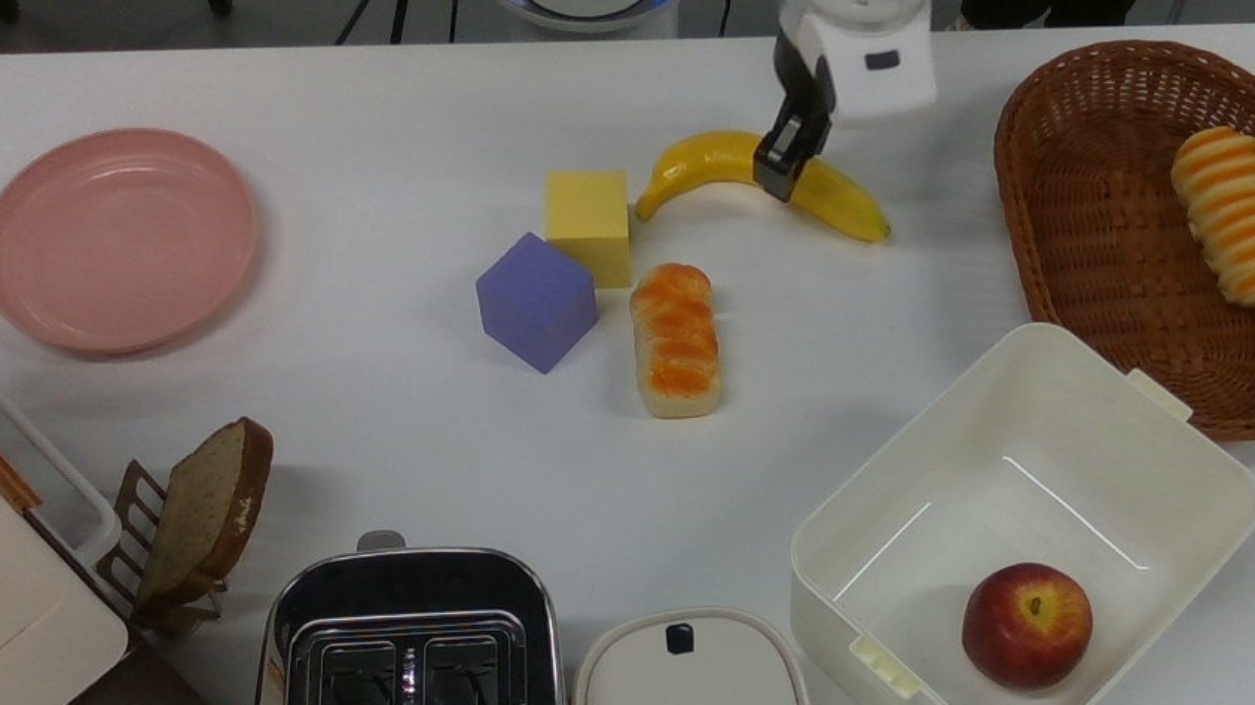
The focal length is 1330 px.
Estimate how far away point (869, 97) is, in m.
0.79
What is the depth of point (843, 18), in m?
0.78
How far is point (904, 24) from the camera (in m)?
0.79
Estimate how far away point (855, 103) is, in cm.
78.9
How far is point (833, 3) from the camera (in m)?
0.78
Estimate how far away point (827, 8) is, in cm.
77.9
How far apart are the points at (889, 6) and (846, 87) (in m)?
0.05
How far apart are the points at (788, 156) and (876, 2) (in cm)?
14.2
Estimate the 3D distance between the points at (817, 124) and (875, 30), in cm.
12.6
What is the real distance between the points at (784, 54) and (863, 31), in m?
0.08
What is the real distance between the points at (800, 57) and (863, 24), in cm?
6.5
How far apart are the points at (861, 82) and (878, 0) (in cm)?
4.6
